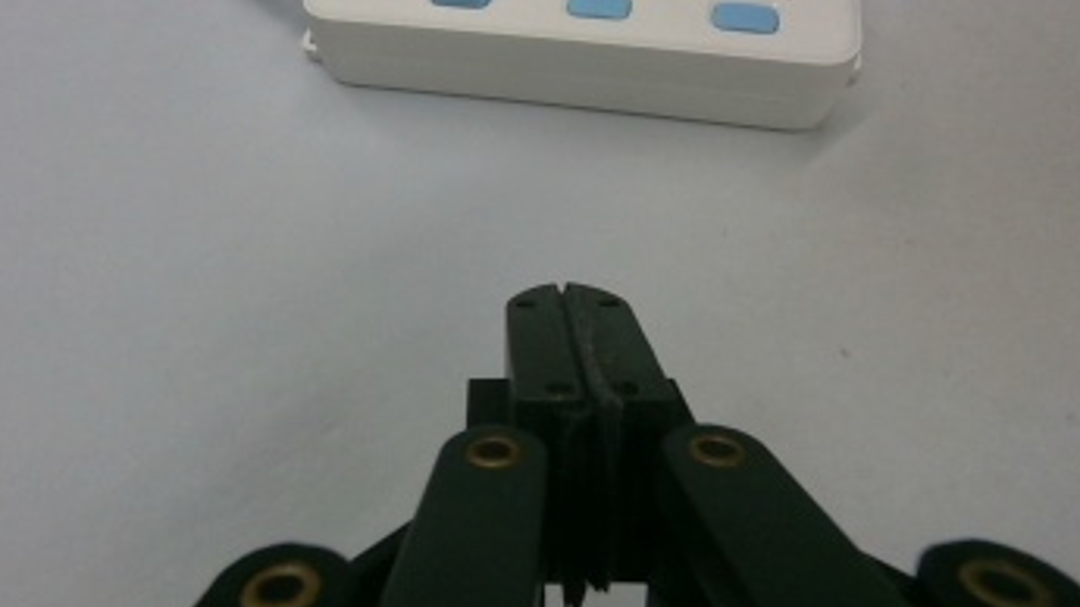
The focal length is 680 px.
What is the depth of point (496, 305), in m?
0.190
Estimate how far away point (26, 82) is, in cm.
24.0
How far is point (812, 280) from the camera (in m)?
0.190
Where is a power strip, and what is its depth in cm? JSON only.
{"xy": [684, 20], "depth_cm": 19.6}
